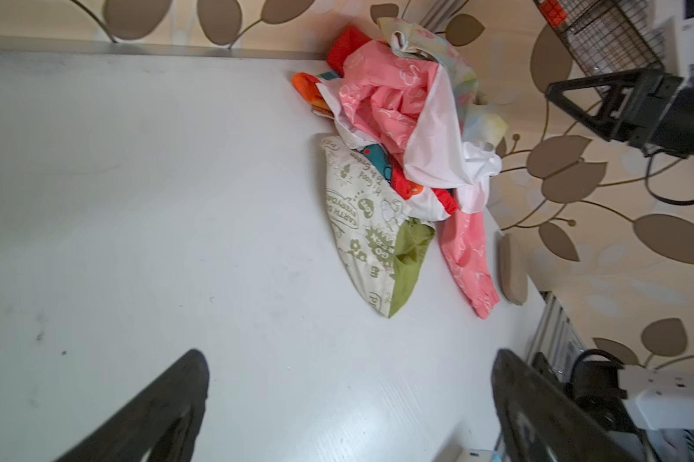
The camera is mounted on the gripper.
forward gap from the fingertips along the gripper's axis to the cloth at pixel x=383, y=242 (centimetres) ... 32.0
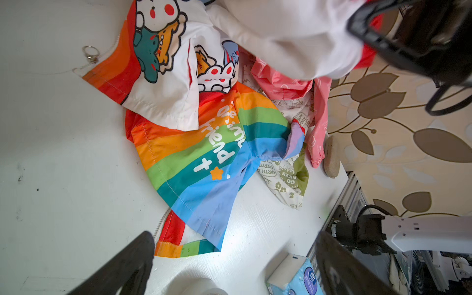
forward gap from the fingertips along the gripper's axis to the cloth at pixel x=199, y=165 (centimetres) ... 20.6
